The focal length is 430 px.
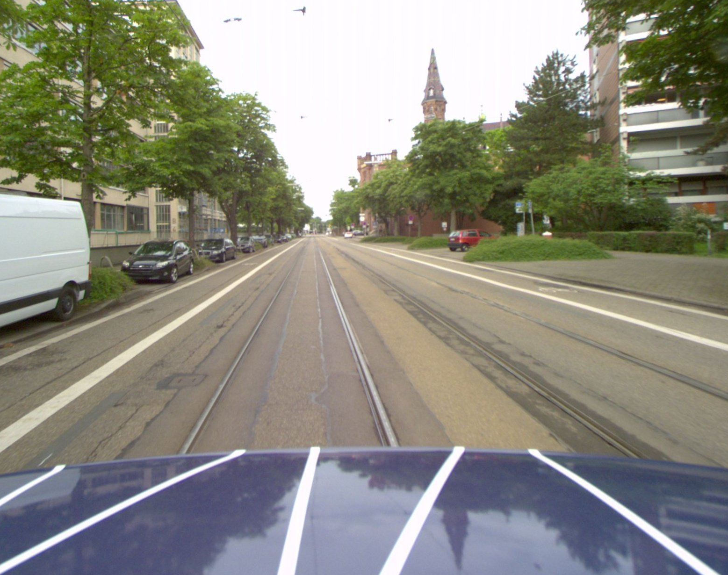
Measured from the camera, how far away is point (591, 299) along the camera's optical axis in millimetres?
10774

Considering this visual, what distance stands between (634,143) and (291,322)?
2529cm

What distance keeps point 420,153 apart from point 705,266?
22.6 meters

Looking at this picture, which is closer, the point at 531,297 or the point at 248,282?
the point at 531,297

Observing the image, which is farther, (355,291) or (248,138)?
(248,138)

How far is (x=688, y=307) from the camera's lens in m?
9.46

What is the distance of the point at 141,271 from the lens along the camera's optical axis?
13.4 meters

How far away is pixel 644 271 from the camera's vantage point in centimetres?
1530

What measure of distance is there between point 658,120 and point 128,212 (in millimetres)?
43610

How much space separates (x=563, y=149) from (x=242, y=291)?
96.8 ft

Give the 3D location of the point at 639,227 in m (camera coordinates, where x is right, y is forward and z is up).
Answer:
(14.99, 25.22, 3.47)

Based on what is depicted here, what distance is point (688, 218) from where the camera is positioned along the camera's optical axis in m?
22.5

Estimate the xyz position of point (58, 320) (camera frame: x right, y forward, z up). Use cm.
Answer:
(-593, 774, -66)

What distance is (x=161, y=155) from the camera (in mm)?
17855

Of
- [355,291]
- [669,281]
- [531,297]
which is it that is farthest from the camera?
[669,281]

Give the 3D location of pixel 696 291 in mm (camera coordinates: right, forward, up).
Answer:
(7788, 11213, 3)

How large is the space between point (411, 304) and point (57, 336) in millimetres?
7160

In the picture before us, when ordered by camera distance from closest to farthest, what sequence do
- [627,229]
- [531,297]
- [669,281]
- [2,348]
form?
[2,348], [531,297], [669,281], [627,229]

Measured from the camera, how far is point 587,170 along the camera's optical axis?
26696 millimetres

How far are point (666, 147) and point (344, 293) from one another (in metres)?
26.8

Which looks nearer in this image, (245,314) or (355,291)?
(245,314)

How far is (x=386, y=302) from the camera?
1017 centimetres

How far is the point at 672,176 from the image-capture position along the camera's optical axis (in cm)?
2648
